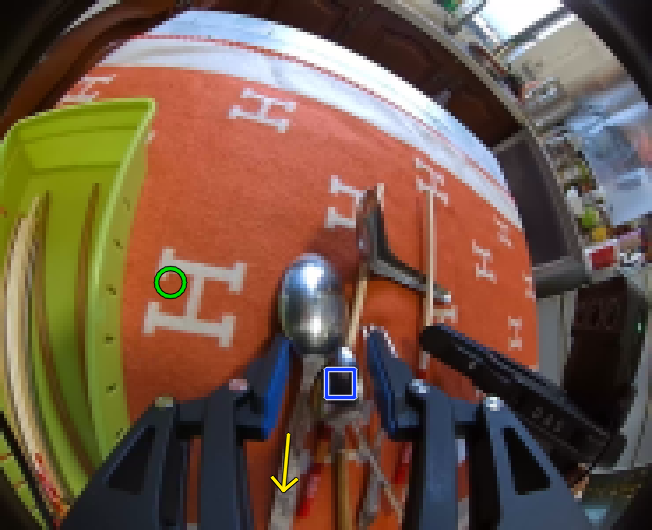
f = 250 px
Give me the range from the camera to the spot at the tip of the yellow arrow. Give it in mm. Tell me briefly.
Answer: Close to 99mm.
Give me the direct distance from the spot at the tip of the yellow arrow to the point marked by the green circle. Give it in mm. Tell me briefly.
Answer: ~125mm
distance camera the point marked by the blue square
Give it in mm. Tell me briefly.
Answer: Maybe 116mm.
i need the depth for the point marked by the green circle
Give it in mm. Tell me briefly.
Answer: Approximately 107mm.
